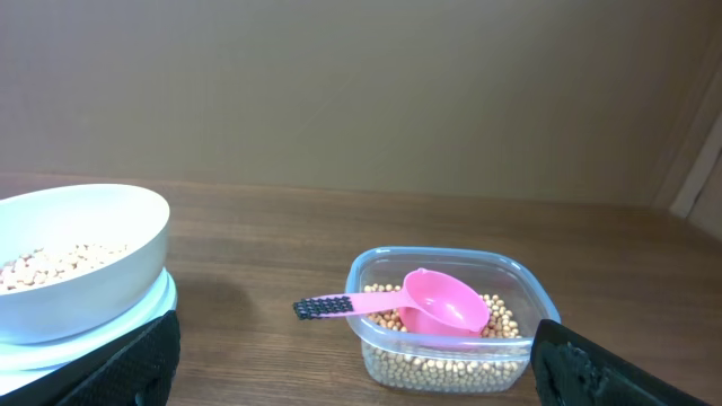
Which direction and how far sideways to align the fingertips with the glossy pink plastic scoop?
It's 7.2 cm right.

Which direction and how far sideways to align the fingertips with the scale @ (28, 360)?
It's 22.9 cm left.

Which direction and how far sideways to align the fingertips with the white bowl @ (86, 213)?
It's 26.9 cm left.

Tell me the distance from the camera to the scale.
Close to 25.2 cm.

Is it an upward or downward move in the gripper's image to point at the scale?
Down in the wrist-cam view.

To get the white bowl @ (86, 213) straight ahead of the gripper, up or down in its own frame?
You'd move down.

